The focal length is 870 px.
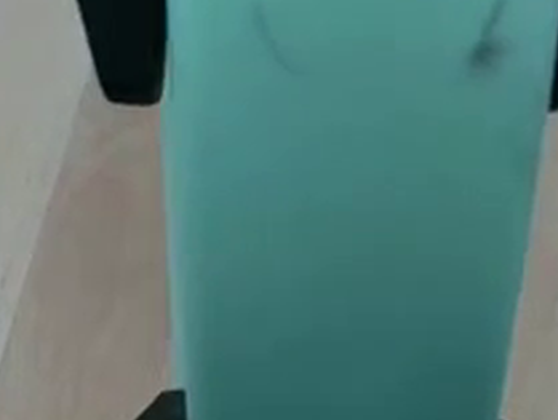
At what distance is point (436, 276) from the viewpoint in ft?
0.22

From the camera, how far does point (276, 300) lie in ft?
0.22

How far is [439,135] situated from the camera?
0.06 meters

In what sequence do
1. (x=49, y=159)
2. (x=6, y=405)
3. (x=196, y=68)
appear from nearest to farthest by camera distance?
(x=196, y=68)
(x=6, y=405)
(x=49, y=159)

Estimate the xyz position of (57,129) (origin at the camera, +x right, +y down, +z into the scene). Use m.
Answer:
(-0.070, -0.025, 0.270)

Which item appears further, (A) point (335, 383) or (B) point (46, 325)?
(B) point (46, 325)

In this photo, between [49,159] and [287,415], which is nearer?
[287,415]

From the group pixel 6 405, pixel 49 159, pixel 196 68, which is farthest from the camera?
pixel 49 159

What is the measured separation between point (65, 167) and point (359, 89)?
0.22 metres

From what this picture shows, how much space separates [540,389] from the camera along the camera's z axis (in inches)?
10.73

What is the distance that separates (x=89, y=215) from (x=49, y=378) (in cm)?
5.1

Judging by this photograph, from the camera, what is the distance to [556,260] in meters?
0.28

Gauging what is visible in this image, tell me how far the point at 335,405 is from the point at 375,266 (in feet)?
0.05

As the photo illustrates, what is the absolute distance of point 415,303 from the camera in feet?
0.23

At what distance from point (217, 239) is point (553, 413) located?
23.3cm

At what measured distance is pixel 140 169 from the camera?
0.889 ft

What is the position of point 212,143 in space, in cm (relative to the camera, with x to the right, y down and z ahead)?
(-0.5, -0.5, 6.3)

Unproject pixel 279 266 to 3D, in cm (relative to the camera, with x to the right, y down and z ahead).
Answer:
(0.0, 0.4, 6.7)

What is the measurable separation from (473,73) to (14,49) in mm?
238

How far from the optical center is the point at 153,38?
0.205ft

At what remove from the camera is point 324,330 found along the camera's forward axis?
70 millimetres

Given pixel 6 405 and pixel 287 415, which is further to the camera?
pixel 6 405
